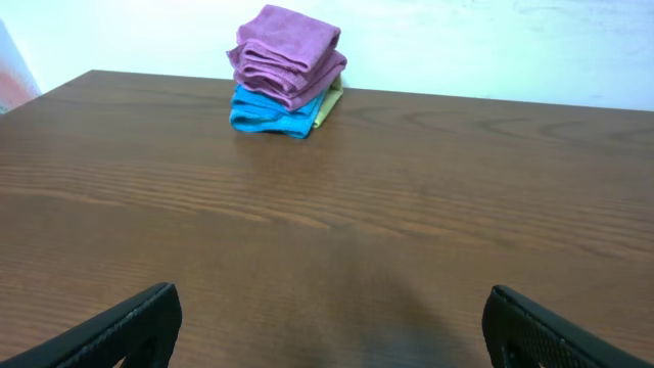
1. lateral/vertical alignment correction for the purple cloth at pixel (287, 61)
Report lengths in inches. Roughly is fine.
2 left and 1 up
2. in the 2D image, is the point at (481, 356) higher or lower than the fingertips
lower
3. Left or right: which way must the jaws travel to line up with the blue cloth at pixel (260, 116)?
left
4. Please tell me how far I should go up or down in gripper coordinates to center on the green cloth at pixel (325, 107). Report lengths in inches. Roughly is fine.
2 down
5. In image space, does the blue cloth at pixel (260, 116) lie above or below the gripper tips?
above
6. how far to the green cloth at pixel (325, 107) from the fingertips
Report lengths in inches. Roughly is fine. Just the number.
17
